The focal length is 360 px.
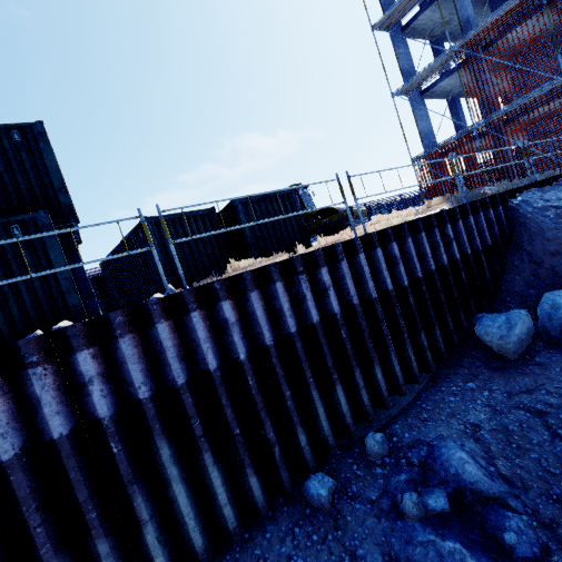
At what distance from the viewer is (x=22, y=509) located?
13.1ft

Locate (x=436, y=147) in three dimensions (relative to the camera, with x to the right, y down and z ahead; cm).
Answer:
(896, -761, 2042)

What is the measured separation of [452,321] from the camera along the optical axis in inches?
327

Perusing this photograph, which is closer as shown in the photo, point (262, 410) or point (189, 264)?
point (262, 410)

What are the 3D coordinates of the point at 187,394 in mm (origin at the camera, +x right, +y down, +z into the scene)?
(-1316, 1617, 5034)

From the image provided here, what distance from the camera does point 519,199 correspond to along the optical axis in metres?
10.2

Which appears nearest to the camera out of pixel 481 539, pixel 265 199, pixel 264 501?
pixel 481 539

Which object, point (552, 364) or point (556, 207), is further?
point (556, 207)

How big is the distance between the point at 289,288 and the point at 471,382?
4.11 meters

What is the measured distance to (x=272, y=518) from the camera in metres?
5.24

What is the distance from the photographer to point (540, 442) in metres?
5.26

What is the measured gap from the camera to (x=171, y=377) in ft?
16.4

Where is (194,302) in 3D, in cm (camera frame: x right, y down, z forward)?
(-127, 32, 528)

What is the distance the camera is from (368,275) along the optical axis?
7031 millimetres

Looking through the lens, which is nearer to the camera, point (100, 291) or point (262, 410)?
point (262, 410)

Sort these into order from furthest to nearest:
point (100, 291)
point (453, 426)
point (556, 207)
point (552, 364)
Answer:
point (100, 291)
point (556, 207)
point (552, 364)
point (453, 426)

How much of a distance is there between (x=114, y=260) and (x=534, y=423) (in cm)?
1368

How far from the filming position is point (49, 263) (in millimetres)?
7686

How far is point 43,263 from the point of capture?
7613 millimetres

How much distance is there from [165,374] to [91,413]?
3.21 feet

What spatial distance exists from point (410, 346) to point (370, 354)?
1.12 metres

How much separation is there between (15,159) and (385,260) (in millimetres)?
9007

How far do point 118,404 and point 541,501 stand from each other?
19.2 feet
